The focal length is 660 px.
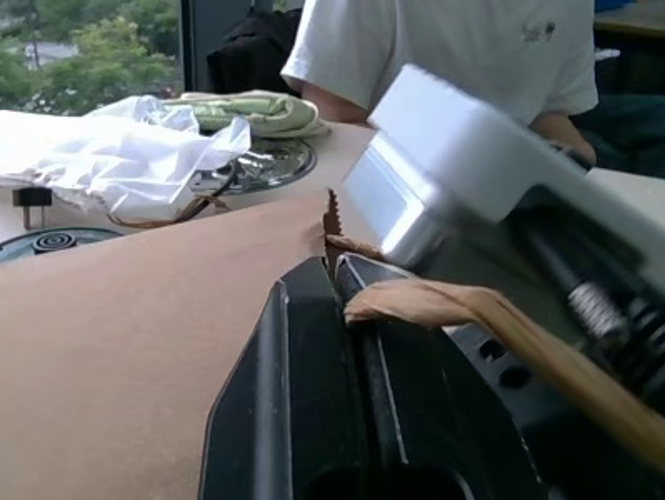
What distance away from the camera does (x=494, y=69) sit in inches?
37.67

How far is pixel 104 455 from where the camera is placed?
15.7cm

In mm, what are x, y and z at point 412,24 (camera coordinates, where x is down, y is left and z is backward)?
(-308, -108, -914)

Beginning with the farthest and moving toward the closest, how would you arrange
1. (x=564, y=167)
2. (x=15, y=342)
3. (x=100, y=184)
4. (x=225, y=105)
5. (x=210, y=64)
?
(x=210, y=64) → (x=225, y=105) → (x=100, y=184) → (x=15, y=342) → (x=564, y=167)

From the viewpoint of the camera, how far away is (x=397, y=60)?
0.920 metres

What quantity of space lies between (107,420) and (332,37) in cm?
79.3

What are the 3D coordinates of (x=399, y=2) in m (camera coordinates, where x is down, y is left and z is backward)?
(-0.334, -0.089, -0.902)

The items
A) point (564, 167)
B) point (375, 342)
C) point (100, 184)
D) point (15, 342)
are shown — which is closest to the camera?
point (375, 342)

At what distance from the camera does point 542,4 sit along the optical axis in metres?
0.955

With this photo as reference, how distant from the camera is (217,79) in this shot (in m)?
0.955

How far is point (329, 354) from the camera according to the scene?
6.9 cm

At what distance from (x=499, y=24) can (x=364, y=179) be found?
89.2 cm

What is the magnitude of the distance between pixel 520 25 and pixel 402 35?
6.88 inches

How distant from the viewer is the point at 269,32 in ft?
3.228

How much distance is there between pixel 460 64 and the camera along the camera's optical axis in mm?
941

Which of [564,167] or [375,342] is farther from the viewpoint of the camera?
[564,167]

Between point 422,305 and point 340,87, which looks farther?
point 340,87

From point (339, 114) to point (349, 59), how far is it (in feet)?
0.245

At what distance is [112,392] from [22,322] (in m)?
0.064

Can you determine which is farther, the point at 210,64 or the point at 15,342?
the point at 210,64

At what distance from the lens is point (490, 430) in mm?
65

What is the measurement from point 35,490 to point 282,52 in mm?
881

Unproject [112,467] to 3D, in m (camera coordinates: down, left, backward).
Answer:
(0.052, 0.053, -0.154)
